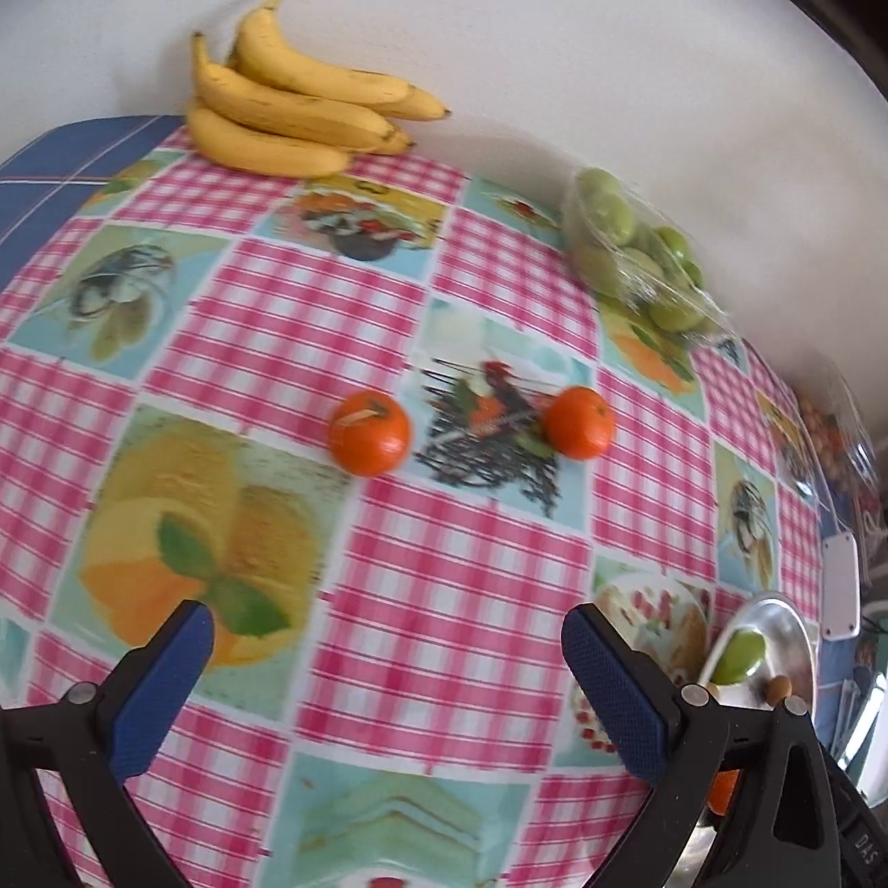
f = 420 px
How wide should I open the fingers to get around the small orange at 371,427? It measures about 0.034 meters.
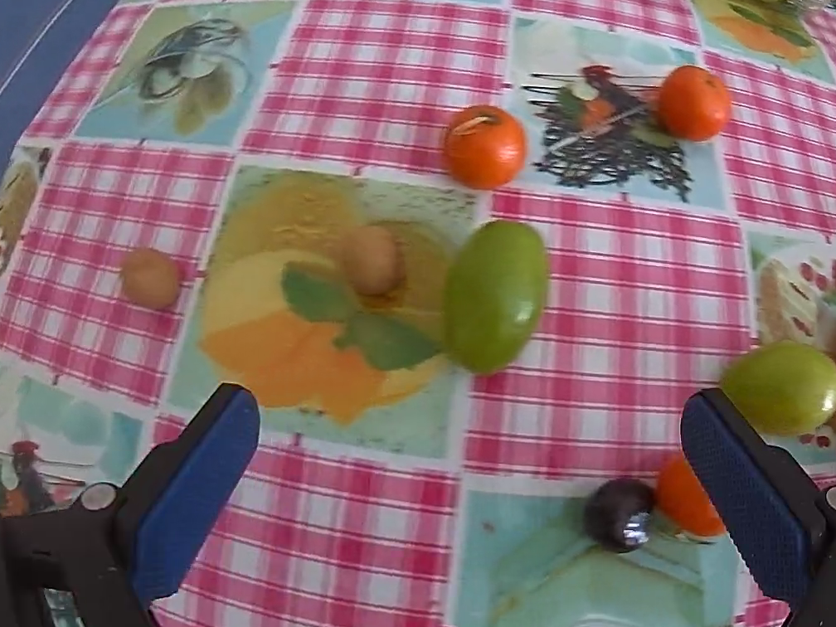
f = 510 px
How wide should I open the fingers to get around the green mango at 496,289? It measures about 0.035 meters.
